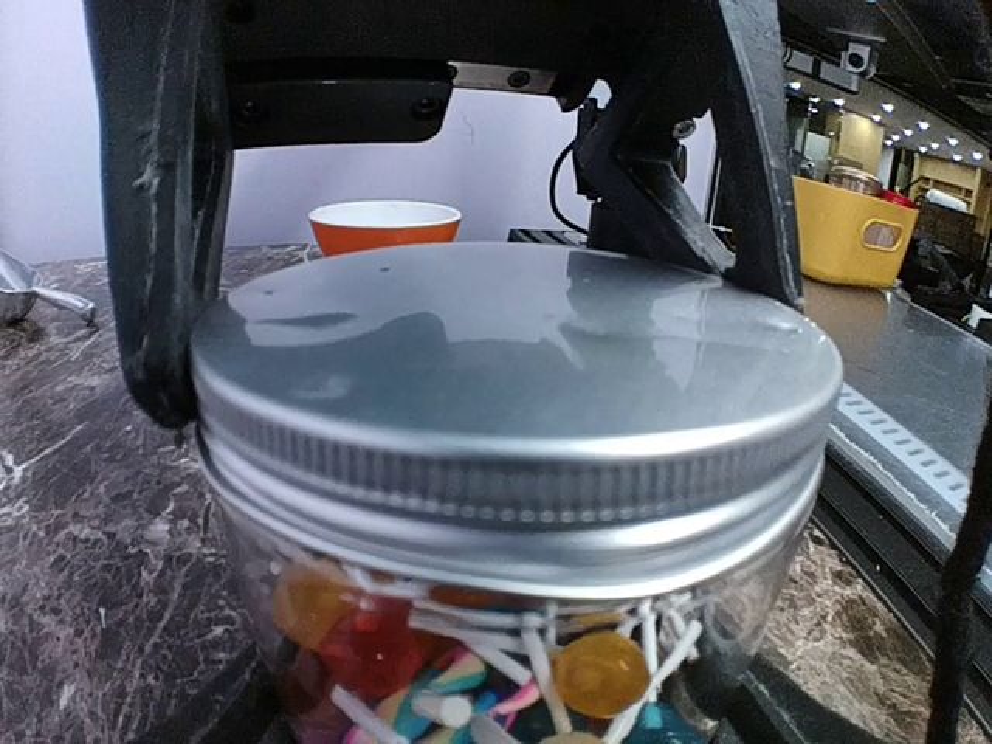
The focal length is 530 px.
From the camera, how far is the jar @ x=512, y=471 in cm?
Maybe 3.9 cm.
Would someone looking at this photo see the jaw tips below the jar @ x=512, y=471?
Yes.
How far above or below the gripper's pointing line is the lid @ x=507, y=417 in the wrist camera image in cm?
Target offset 6.7 cm up.
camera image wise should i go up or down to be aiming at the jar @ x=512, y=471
Up, toward the jar @ x=512, y=471.
